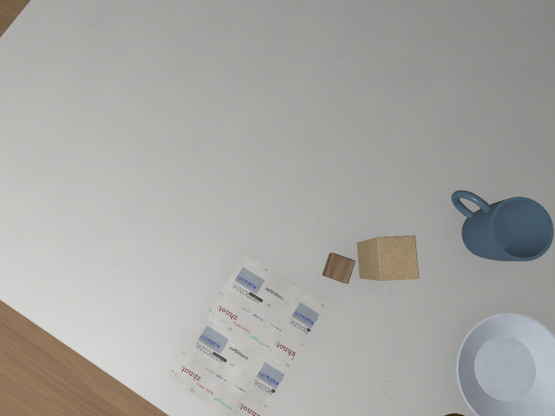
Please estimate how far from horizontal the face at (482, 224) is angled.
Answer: roughly 89°
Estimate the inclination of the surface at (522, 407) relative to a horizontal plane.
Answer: roughly 30°
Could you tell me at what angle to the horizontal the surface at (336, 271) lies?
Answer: roughly 0°
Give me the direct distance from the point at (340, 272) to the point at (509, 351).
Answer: roughly 25 cm
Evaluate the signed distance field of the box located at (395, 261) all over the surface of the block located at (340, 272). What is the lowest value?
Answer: roughly 1 cm
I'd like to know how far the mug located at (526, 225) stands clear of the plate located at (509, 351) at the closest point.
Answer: roughly 7 cm
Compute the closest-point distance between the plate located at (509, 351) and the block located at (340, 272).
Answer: roughly 16 cm
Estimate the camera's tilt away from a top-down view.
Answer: roughly 8°
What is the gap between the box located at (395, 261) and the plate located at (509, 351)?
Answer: roughly 11 cm
